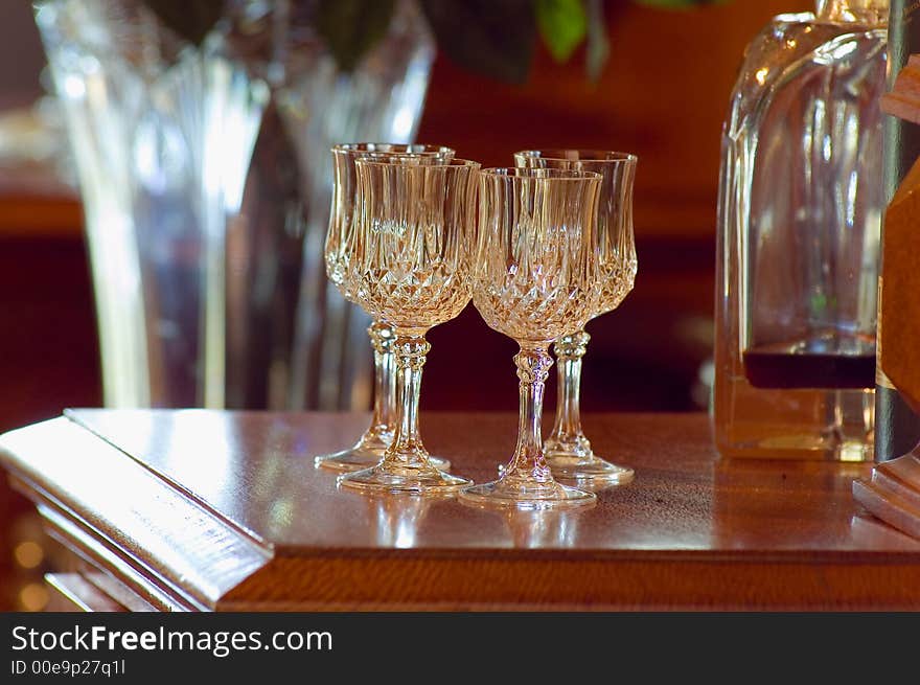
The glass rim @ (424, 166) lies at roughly 888mm from the camera.
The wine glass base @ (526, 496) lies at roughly 893mm from the camera.
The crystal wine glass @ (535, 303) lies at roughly 883mm from the camera.
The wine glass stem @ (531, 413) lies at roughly 903mm from the camera.
